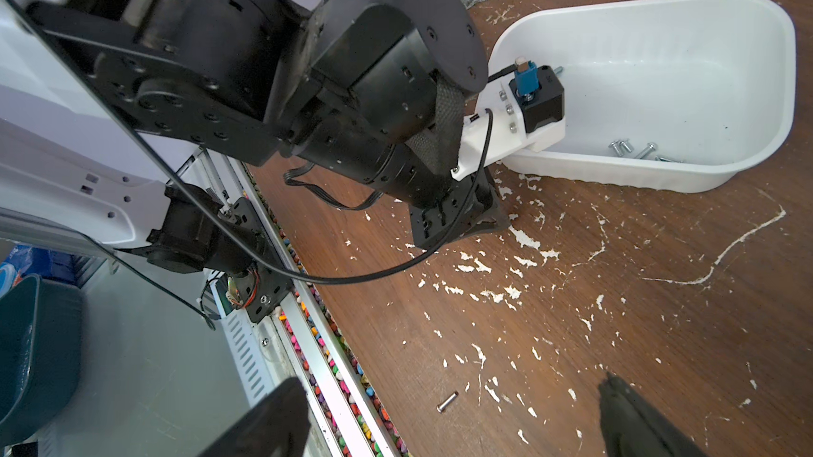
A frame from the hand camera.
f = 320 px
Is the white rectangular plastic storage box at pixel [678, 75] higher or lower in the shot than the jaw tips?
In the shot, the white rectangular plastic storage box at pixel [678, 75] appears higher than the jaw tips.

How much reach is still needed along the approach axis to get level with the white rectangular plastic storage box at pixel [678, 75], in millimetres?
Roughly 291 millimetres.

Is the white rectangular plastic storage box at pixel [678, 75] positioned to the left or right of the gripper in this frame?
Right, judging by the image.

